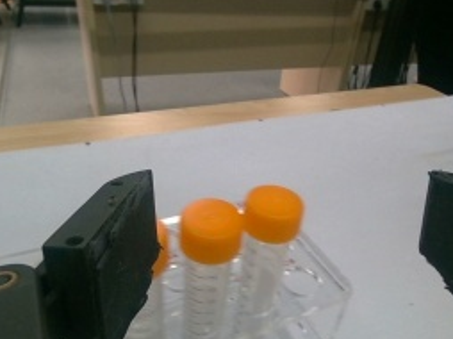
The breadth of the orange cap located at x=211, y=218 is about 0.019 m.
